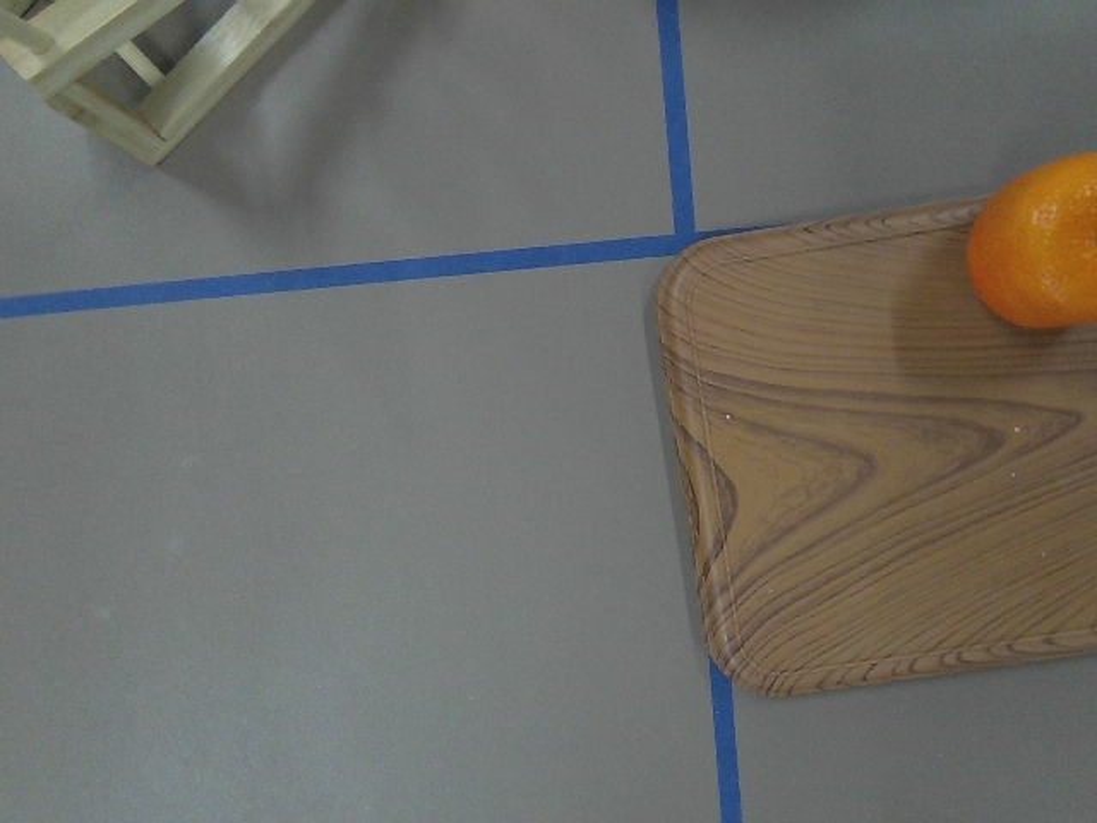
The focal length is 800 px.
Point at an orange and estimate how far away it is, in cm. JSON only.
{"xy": [1037, 246], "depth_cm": 31.5}
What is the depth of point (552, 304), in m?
0.383
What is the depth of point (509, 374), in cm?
38.5
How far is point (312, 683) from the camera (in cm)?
39.3
